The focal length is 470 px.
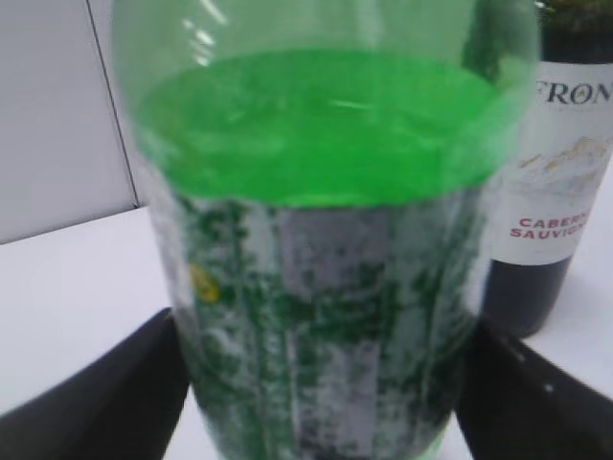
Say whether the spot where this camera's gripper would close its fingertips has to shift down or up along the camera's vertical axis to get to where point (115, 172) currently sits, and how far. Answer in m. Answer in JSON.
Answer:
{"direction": "up", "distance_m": 0.063}

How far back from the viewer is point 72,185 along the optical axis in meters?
0.31

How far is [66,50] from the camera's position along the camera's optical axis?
10.70 inches

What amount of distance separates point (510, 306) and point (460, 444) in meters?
0.07

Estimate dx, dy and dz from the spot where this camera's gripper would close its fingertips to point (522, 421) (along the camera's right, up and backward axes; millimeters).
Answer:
(35, -3, 37)

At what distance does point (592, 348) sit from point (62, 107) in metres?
0.32

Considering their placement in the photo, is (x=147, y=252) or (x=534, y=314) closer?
(x=534, y=314)

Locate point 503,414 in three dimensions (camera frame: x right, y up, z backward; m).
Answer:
(0.037, -0.038, -0.090)

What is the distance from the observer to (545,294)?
21.5cm

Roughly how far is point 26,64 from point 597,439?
30.6 cm

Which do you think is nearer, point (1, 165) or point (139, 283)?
point (139, 283)

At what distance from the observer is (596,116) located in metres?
0.16

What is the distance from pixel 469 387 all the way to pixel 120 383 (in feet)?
0.24

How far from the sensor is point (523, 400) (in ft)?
0.27

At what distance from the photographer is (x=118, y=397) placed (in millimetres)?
81

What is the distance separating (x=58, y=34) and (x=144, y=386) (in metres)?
0.24

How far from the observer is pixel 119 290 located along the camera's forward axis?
240 millimetres

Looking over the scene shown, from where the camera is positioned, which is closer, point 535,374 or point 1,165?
point 535,374

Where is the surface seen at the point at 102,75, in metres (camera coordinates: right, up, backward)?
(-0.126, 0.086, -0.290)

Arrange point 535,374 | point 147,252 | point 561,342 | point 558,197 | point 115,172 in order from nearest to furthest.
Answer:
point 535,374 < point 558,197 < point 561,342 < point 147,252 < point 115,172

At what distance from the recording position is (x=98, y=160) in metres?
0.32

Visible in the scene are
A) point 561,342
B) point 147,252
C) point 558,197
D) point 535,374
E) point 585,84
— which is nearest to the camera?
point 535,374

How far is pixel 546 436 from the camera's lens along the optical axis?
0.07 meters

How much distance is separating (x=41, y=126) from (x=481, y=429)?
29.1cm

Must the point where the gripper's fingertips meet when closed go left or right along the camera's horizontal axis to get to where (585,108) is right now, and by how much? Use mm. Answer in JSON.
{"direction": "right", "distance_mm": 91}

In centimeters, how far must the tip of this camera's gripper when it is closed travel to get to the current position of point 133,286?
15.4

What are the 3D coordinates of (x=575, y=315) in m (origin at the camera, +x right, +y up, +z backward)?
(0.134, -0.050, -0.240)
